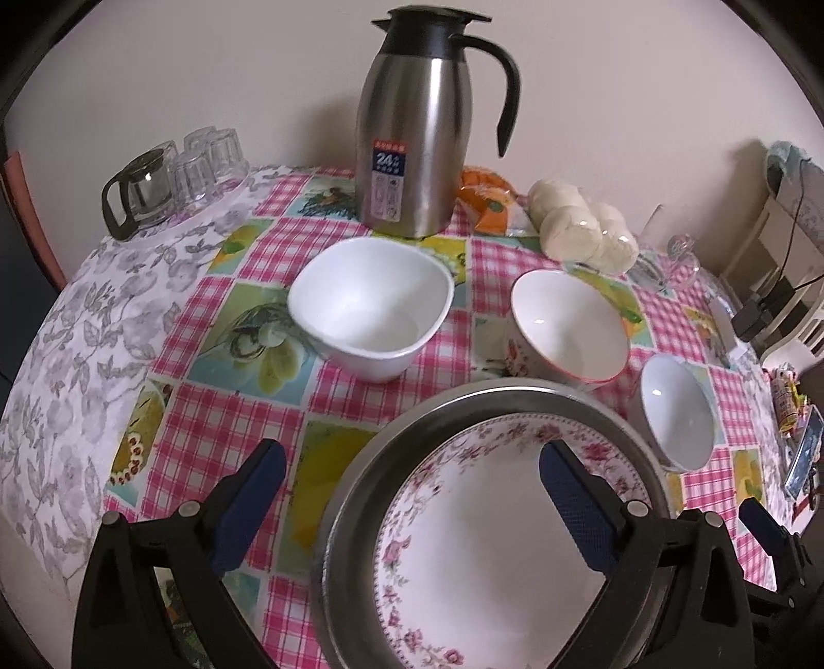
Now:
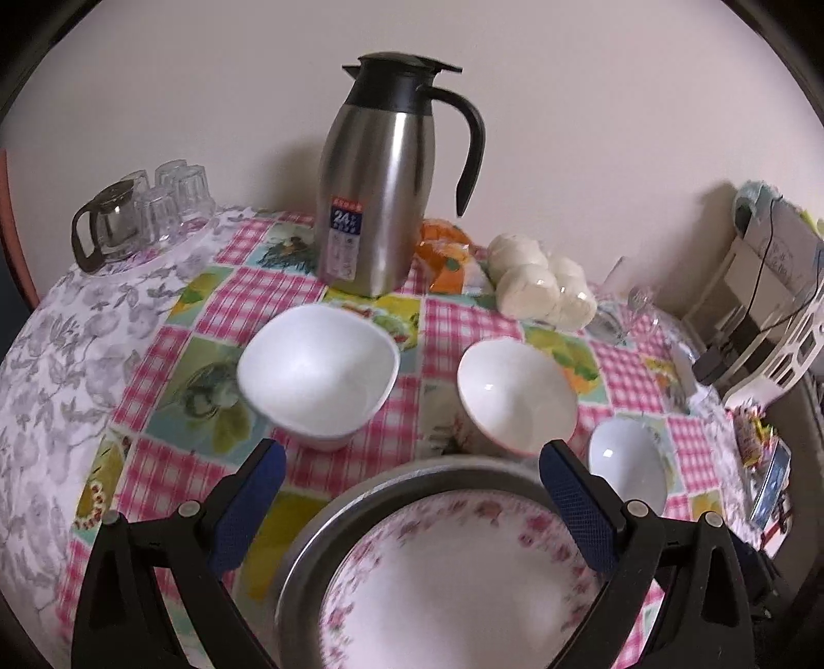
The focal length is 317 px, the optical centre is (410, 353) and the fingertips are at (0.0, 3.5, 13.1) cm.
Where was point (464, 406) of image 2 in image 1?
[519, 329]
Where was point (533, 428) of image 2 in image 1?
[584, 362]
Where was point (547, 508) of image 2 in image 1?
[604, 437]
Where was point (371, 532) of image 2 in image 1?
[428, 458]
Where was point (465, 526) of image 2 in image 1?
[524, 452]
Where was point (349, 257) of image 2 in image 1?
[393, 198]
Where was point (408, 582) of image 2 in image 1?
[469, 510]
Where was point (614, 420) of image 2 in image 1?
[662, 360]
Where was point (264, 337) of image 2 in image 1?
[316, 267]
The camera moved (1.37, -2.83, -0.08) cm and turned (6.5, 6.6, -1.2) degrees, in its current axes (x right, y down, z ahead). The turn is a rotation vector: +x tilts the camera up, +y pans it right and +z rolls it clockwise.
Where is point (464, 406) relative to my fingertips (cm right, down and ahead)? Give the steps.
Match in image 1: (519, 329)
Lens distortion: small
Corrected for the turn = (519, 329) rotated by (-6.5, -6.6, 1.2) degrees = (479, 367)
Shift in y = 367 - 406 = -39 px
Pixels from centre = 367 - 353 = 14 px
Depth = (focal length * move down - pixels from centre * move ahead) / shift = (317 * (-2.83) - 14 * (-0.08)) / (-39) = (-897.11 - (-1.12)) / (-39) = -895.99 / (-39) = 23.0 cm
Right of the camera = (x - centre x) * depth / focal length = (464 - 410) * 23.0 / 317 = 3.9 cm
Down from the camera = (y - centre y) * depth / focal length = (406 - 353) * 23.0 / 317 = 3.8 cm
Offset = (right, down, depth) - fingertips = (3.9, 3.8, 23.0) - (0.0, 3.5, 13.1) = (3.9, 0.3, 9.9) cm
Between the fingers? no
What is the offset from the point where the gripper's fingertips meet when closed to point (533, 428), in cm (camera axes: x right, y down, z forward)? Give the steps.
Match in image 1: (584, 362)
Lens distortion: too large to triangulate
Depth by eye: about 28.8 cm
Right of the camera: about 12.1 cm
Down from the camera: about 7.4 cm
Offset = (right, down, depth) - fingertips = (12.1, 7.4, 28.8) - (0.0, 3.5, 13.1) = (12.1, 3.9, 15.7) cm
Between the fingers? no
